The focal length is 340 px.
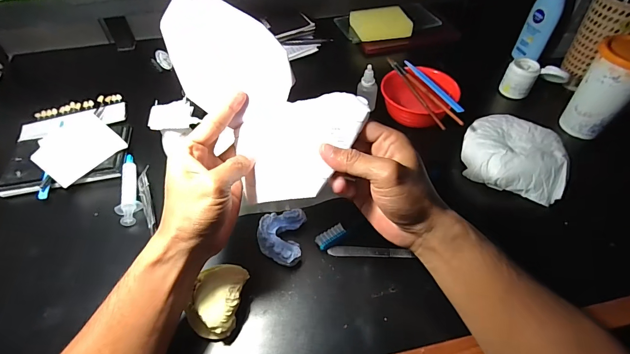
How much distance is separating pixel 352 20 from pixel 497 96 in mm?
315

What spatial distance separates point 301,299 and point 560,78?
506 mm

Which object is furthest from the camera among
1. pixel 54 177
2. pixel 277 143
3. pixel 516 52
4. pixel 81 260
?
pixel 516 52

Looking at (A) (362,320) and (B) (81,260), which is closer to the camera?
(A) (362,320)

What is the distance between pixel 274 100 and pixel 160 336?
234mm

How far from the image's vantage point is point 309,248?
396 millimetres

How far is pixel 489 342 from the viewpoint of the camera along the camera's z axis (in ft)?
0.954

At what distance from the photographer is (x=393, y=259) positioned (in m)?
0.381

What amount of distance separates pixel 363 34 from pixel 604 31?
37.4 centimetres

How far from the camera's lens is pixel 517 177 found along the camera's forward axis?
0.414 meters

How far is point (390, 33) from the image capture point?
2.138 ft

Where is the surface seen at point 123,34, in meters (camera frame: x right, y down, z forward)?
(-0.371, -0.275, 0.656)

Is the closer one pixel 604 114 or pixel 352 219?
pixel 352 219

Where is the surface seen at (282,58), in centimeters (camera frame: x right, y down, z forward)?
(-3.2, -11.6, 33.3)

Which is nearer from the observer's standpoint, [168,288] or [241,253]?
[168,288]

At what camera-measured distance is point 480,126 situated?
466 millimetres

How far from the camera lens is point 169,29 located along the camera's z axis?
1.083 ft

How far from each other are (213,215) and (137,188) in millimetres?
220

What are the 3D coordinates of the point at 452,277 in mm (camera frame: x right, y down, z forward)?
(118, 87, 292)

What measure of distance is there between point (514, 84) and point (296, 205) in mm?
403

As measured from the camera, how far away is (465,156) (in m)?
0.453

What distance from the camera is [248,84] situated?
344 mm

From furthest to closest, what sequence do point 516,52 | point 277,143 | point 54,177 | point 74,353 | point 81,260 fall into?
1. point 516,52
2. point 54,177
3. point 81,260
4. point 277,143
5. point 74,353
